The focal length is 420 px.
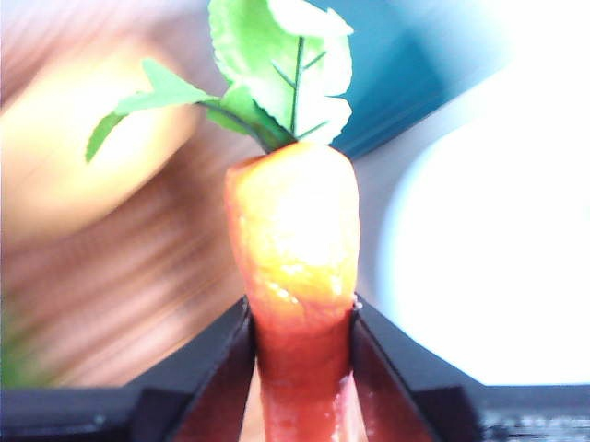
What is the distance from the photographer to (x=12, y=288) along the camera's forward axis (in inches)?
8.81

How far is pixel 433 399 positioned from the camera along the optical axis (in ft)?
0.22

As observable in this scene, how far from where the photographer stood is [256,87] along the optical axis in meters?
0.10

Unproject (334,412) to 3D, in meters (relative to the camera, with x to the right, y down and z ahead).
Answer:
(0.009, 0.052, 0.113)

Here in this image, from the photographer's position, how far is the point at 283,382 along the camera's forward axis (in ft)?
0.37

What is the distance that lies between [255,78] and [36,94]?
0.16 meters

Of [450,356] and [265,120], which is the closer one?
[265,120]

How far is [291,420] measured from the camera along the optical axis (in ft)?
0.38

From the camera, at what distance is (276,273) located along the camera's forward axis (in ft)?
0.34

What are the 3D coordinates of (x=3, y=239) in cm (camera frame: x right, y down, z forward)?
(-15.0, 0.9, 21.0)

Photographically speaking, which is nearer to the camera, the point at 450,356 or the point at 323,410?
the point at 323,410

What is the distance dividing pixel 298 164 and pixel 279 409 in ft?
0.22

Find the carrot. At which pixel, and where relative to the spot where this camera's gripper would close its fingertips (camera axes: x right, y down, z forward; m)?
(296, 248), offset (-0.001, -0.020, -0.032)

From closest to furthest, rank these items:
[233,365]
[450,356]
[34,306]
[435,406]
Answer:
[435,406] < [233,365] < [34,306] < [450,356]

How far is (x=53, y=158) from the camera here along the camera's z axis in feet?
0.65

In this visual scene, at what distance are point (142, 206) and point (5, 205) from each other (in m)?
0.07

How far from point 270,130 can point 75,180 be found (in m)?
0.14

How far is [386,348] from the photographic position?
93mm
